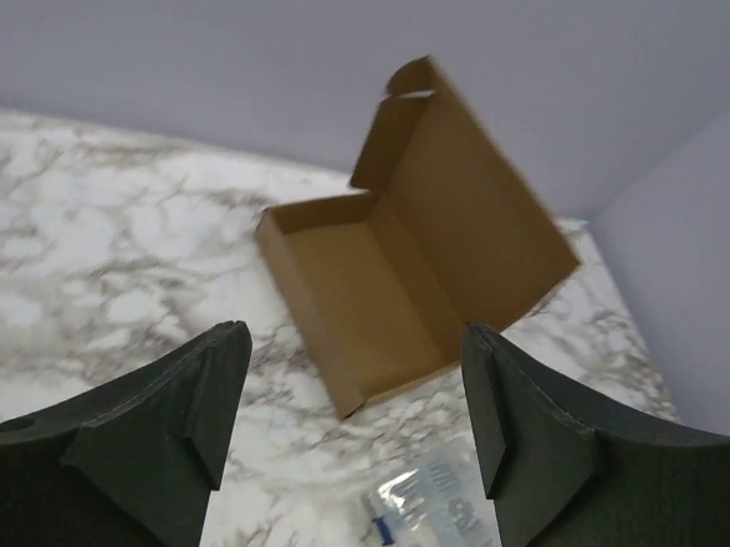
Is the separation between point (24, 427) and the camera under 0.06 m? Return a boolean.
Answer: False
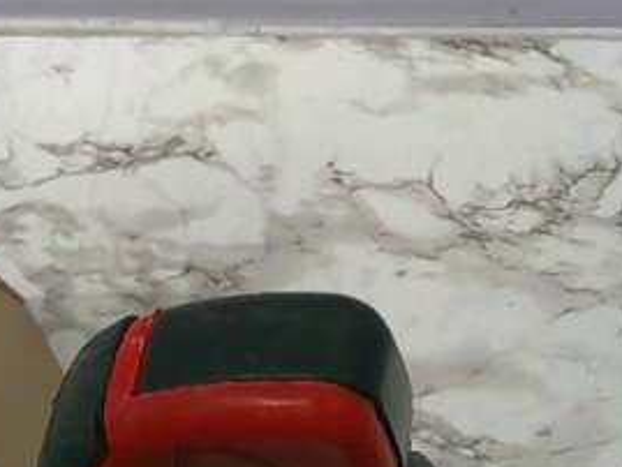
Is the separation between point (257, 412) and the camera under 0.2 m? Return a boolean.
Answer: True
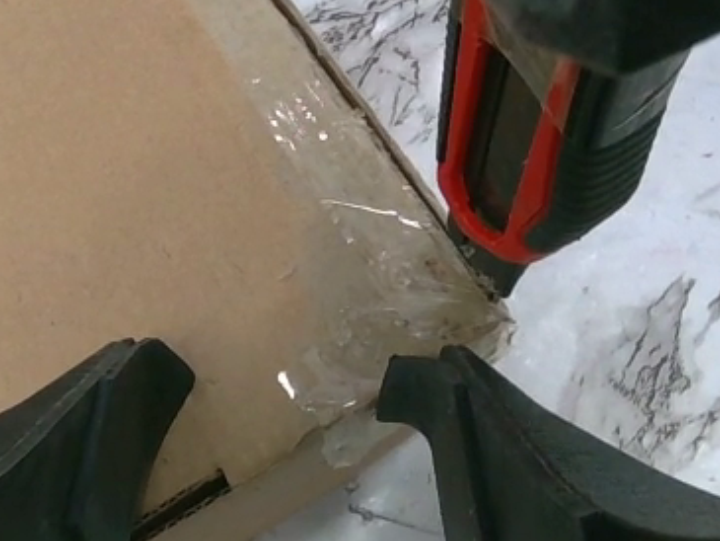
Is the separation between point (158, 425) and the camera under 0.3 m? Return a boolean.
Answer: True
